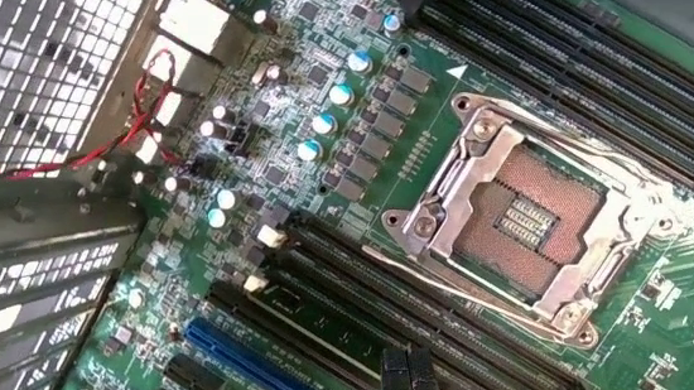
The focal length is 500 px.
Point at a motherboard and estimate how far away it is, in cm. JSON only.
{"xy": [447, 153], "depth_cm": 20.3}
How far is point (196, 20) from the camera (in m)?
0.183
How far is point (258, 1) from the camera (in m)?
0.209
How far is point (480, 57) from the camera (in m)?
0.195
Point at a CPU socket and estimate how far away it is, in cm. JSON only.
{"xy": [534, 213], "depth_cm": 20.1}
